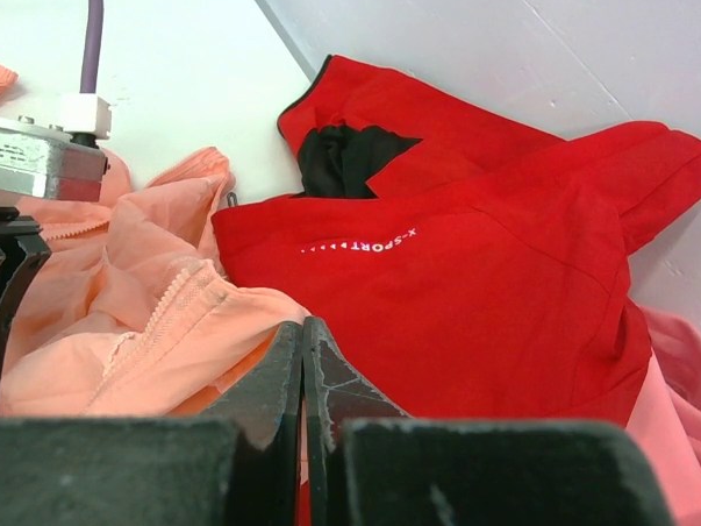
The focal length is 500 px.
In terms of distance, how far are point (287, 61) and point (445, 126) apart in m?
0.269

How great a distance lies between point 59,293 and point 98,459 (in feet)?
1.136

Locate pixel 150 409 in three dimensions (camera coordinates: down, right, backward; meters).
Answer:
(0.049, -0.067, -0.161)

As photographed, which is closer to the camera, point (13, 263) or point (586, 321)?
point (13, 263)

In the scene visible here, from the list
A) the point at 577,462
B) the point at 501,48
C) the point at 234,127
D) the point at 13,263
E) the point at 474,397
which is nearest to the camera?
the point at 577,462

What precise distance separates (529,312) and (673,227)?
0.583 ft

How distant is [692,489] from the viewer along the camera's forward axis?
0.340 m

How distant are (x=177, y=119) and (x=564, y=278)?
42.2cm

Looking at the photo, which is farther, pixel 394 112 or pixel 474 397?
pixel 394 112

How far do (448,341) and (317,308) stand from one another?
0.094 meters

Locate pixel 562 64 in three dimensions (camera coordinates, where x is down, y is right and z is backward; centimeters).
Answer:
(-17.0, 18.0, -44.6)

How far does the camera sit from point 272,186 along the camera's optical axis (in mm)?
544

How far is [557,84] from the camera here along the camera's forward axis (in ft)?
1.492

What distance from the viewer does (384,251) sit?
15.79 inches

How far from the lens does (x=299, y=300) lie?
37.2cm

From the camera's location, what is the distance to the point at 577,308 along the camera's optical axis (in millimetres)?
320

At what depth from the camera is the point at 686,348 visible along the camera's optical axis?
39.6cm

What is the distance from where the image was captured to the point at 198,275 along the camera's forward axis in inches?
6.27

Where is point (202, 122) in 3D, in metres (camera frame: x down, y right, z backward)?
(-0.157, -0.166, -0.553)

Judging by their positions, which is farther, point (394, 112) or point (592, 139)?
point (394, 112)

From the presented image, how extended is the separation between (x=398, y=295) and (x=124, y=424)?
336 millimetres

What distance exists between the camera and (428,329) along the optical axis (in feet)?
1.124

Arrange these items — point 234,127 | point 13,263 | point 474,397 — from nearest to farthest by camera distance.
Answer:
point 13,263
point 474,397
point 234,127
